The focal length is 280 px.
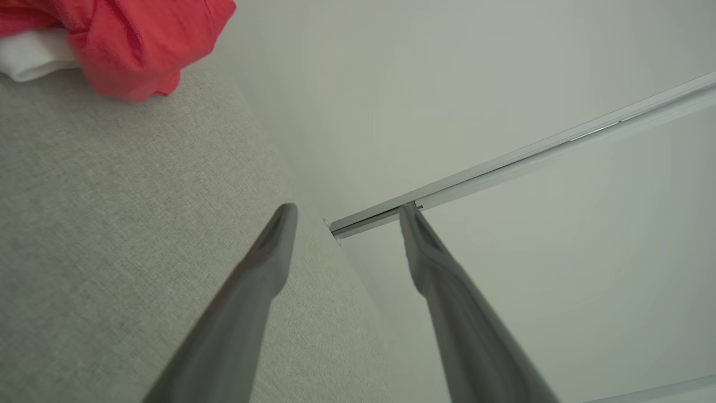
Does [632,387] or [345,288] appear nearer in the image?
[345,288]

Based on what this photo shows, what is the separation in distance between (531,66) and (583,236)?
1.630 ft

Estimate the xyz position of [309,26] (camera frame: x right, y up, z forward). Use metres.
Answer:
(-0.103, 0.371, 0.589)

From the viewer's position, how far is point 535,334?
36.35 inches

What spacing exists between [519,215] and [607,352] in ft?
2.306

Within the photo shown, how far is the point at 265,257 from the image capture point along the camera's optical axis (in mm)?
82

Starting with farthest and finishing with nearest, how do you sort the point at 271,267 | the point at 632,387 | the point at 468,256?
1. the point at 632,387
2. the point at 468,256
3. the point at 271,267

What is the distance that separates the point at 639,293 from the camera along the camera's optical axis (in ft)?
2.660

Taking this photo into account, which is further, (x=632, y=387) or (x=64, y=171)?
(x=632, y=387)

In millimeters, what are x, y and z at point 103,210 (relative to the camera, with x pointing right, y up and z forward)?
(-155, -8, 164)

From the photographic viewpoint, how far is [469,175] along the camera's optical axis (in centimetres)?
70.6

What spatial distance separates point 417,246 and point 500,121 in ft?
2.196

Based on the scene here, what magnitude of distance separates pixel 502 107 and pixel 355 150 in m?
0.358

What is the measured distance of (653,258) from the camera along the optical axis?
756mm

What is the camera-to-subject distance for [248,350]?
0.066 m

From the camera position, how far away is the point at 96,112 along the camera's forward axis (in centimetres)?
18.1

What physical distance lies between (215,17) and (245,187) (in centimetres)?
16.7

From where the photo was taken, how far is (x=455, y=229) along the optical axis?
2.549 ft

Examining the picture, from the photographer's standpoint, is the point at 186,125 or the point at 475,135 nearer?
the point at 186,125

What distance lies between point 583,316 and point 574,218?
0.394m

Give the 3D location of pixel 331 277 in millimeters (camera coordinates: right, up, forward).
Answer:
(-36, -119, 400)

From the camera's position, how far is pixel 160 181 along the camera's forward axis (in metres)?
0.207

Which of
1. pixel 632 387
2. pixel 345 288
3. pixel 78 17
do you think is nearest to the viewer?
pixel 78 17
